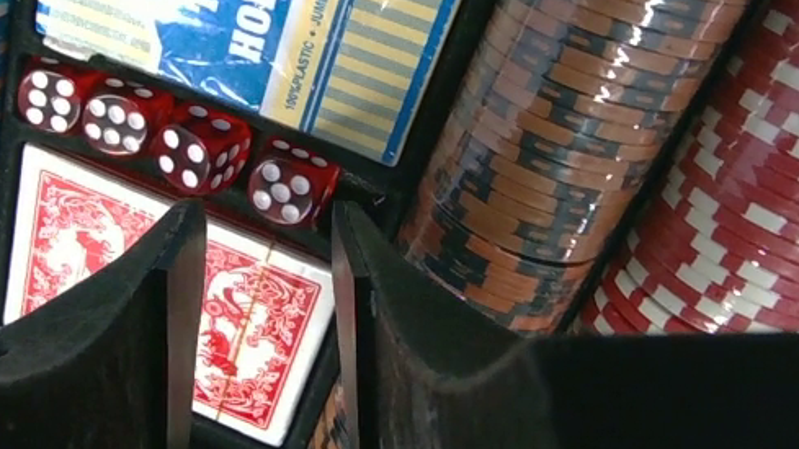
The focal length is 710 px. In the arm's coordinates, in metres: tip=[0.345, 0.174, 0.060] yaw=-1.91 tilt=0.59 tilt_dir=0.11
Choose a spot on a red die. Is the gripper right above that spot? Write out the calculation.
Red die: at (294, 178)
Where the gripper would land: (295, 184)
Offset right in the image: about 0.001 m
Offset up in the image: about 0.001 m
Image right, in the arm's axes = (cos(yaw), sin(yaw)) = (cos(-1.91), sin(-1.91)) = (-0.333, -0.943)
Image up, in the arm's axes = (-sin(yaw), cos(yaw)) = (0.943, -0.333)
Move = offset right * image right + offset up * image up = 0.001 * (-0.333, -0.943) + 0.001 * (0.943, -0.333) = (0.001, -0.001) m
New position = tip + move = (0.345, 0.174) + (0.001, -0.001) = (0.346, 0.173) m
Length of the move = sqrt(0.001^2 + (-0.001)^2) = 0.001 m
Lined up (within 0.02 m)? 0.001 < 0.02, so yes
